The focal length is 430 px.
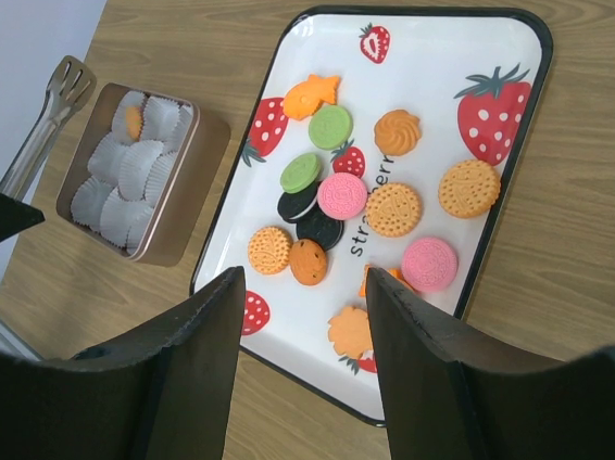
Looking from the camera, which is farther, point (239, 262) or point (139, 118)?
point (139, 118)

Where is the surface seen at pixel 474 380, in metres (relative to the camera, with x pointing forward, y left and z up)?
(0.055, -0.022, -0.019)

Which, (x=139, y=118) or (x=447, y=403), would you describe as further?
(x=139, y=118)

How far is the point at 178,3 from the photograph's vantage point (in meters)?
0.578

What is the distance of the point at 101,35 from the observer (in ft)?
2.163

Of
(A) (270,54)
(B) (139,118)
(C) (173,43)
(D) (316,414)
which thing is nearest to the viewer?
(D) (316,414)

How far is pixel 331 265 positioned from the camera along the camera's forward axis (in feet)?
1.276

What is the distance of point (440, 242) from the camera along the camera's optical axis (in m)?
0.337

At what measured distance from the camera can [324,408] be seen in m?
0.371

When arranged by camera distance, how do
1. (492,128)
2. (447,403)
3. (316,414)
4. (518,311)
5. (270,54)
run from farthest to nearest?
(270,54), (316,414), (492,128), (518,311), (447,403)

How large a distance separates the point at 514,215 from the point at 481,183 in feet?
0.122

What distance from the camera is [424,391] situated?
78 millimetres

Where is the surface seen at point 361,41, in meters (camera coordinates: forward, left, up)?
(0.417, -0.053, 0.185)

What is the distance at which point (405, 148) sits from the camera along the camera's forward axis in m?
0.370

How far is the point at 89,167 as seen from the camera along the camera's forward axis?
55.0cm

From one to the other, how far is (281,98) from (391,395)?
39.0 cm

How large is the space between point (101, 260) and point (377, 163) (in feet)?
1.275

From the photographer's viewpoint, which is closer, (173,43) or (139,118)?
(139,118)

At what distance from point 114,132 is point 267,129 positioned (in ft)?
0.749

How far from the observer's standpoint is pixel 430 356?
2.92 inches

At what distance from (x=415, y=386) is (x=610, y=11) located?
0.371m

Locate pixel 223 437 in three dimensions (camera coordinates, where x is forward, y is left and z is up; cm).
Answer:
(11.4, 2.3, -5.6)

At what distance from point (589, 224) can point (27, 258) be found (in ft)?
2.359
